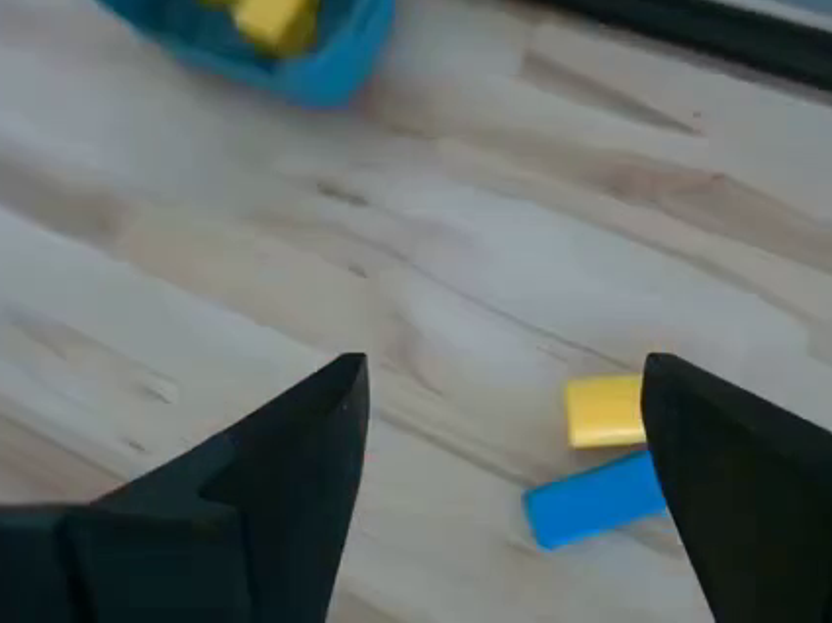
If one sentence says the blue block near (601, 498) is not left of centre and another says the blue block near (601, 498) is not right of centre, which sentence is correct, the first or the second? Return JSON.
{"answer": "the first"}

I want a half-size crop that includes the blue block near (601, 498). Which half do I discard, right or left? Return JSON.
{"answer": "left"}

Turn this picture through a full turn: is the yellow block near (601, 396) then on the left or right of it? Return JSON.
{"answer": "right"}

